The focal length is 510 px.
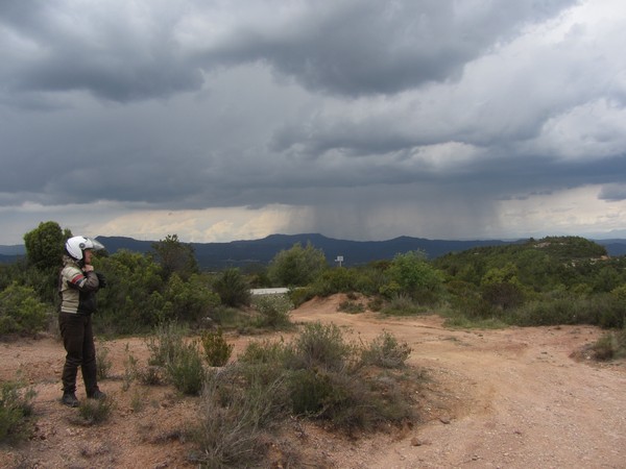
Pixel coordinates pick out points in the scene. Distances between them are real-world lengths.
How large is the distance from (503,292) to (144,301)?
42.9 feet

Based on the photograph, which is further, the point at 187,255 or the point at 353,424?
the point at 187,255

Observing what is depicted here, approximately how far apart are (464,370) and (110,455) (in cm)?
658

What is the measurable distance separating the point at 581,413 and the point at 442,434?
8.03ft

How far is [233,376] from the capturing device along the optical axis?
6.75 metres

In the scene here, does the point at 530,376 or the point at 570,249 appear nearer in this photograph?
the point at 530,376

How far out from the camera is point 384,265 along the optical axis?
117ft

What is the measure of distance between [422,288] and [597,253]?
161 feet

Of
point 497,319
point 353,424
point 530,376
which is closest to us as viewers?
point 353,424

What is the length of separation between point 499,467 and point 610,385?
4.66m

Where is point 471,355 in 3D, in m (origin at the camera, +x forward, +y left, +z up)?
(10.90, -3.41, -2.62)

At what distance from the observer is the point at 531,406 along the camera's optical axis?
7410 millimetres

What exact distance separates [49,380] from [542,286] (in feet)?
138

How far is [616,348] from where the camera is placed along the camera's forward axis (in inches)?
426

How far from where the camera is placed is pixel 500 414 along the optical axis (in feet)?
23.0

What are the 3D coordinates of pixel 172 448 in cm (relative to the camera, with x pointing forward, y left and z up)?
(501, 139, -213)

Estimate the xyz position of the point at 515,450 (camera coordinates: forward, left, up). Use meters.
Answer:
(5.82, -2.34, -2.49)

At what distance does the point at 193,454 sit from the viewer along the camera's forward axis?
481cm

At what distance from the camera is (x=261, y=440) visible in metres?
5.20

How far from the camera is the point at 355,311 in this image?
22031mm

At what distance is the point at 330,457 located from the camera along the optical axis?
5.39m

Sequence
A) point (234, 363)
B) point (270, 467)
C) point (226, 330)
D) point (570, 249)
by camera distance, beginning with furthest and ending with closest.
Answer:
point (570, 249) → point (226, 330) → point (234, 363) → point (270, 467)

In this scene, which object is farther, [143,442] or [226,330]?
[226,330]
